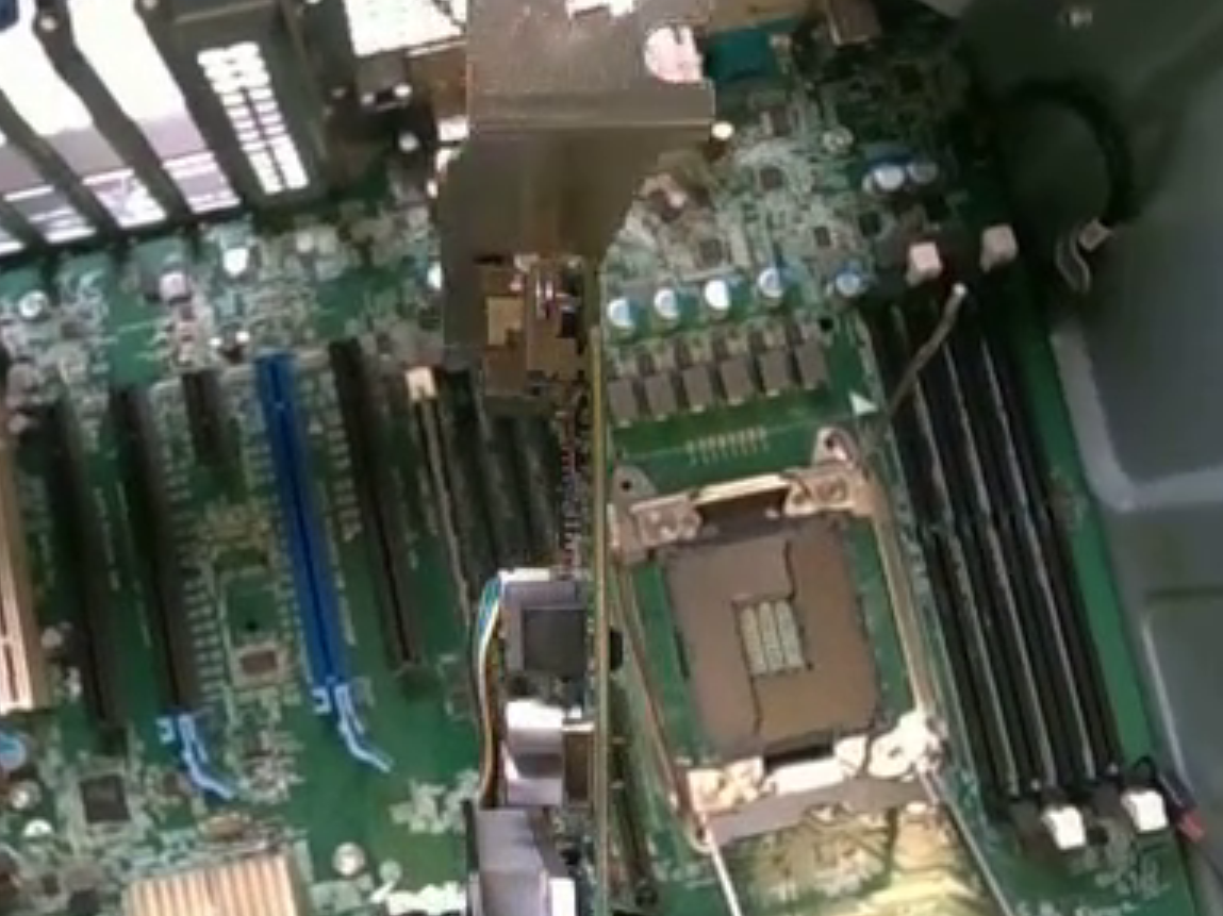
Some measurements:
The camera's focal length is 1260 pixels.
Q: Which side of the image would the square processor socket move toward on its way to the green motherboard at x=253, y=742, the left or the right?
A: Left.
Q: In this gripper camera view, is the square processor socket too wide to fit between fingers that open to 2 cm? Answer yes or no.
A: Yes.
